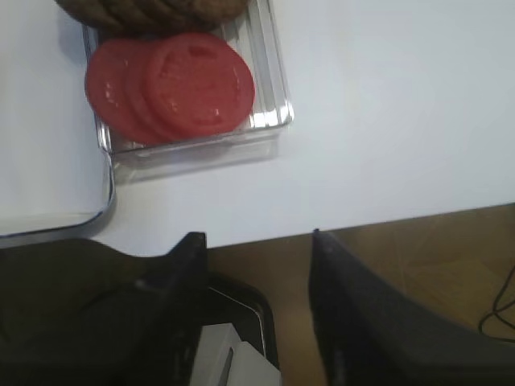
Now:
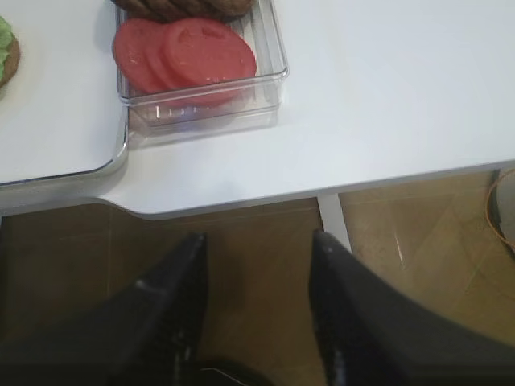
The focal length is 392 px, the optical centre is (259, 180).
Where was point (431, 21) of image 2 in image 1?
[456, 23]
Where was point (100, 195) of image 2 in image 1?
[91, 235]
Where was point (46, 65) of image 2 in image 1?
[10, 77]
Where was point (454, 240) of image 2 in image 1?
hidden
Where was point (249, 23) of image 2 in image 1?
[244, 23]
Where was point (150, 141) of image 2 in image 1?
[139, 174]
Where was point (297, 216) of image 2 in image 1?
hidden
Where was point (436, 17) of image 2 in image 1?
[463, 17]
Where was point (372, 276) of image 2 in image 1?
on the gripper
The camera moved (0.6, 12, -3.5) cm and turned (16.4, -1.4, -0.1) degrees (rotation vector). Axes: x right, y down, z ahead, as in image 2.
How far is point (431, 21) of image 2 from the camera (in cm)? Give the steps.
Same point in image 1: (456, 23)
Lens distortion: small
Without the rotation = (456, 23) rotated by (-16.4, 1.4, 0.1) degrees = (454, 142)
Shift in y = 142 - 21 = 121 px
Pixels from centre = 142 - 180 = -38 px
Depth = (focal length · move down - pixels from centre · move ahead) / shift = (392 · 12 - (-38) · (-3.5)) / 121 = (4704 - 133) / 121 = 4571 / 121 = 37.8 cm
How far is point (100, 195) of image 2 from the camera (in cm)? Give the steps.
Same point in image 1: (91, 235)
Lens distortion: small
Without the rotation = (91, 235) rotated by (-16.4, 1.4, 0.1) degrees = (88, 356)
Shift in y = 356 - 195 = 161 px
Pixels from centre = 356 - 180 = 176 px
Depth = (focal length · move down - pixels from centre · move ahead) / shift = (392 · 12 - 176 · (-3.5)) / 161 = (4704 - (-616)) / 161 = 5320 / 161 = 33.0 cm
